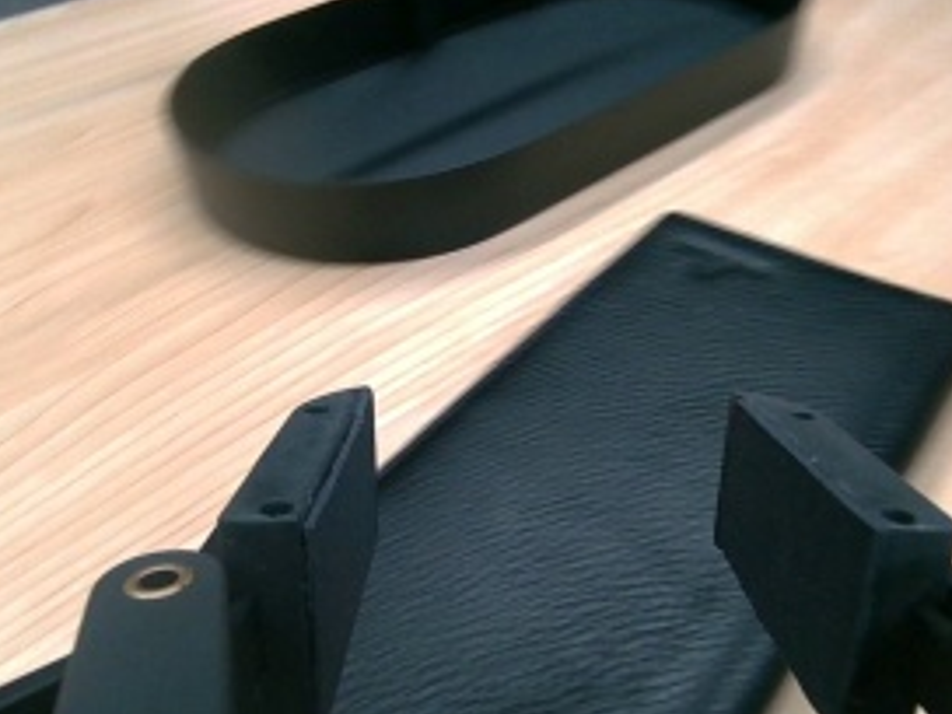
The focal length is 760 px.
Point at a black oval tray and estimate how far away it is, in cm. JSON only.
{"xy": [418, 110], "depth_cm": 32.4}
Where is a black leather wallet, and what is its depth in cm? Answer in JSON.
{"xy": [561, 677], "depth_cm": 14.5}
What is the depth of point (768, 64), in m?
0.312
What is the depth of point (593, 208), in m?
0.267
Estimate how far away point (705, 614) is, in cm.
15.2
